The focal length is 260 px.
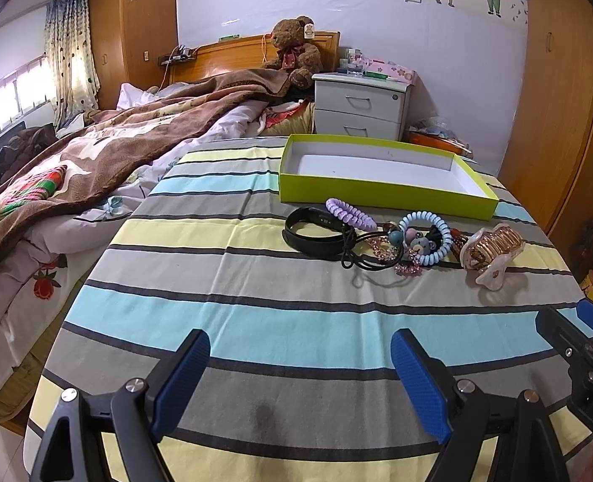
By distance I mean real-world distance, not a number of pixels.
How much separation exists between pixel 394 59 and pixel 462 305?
1.496 meters

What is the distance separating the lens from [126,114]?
1148 mm

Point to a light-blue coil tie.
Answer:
(427, 241)

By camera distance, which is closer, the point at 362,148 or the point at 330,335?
the point at 330,335

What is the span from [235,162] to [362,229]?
0.793ft

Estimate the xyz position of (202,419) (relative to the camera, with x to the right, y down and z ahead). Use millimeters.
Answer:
(-56, 103, 117)

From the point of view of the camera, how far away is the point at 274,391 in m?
0.135

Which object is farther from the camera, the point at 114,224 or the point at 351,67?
the point at 351,67

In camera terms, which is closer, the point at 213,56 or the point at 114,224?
the point at 114,224

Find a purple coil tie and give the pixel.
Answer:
(351,215)

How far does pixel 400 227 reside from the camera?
0.761ft

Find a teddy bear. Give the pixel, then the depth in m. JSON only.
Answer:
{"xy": [293, 50], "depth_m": 1.058}

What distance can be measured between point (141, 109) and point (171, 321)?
1.515 m

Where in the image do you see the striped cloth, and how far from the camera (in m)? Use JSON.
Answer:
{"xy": [261, 308], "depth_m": 0.181}

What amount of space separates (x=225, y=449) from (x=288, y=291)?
12.2 centimetres

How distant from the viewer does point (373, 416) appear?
4.71 inches

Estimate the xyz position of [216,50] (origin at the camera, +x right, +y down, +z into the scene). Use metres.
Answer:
(-0.588, -1.429, 1.469)

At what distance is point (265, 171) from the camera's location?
1.143ft

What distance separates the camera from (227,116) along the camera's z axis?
2.512 feet

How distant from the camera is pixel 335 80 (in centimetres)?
93.6

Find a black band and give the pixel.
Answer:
(309, 233)

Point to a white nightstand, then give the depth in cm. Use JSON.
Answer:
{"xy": [362, 104], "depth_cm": 96.5}

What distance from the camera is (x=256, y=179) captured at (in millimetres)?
331
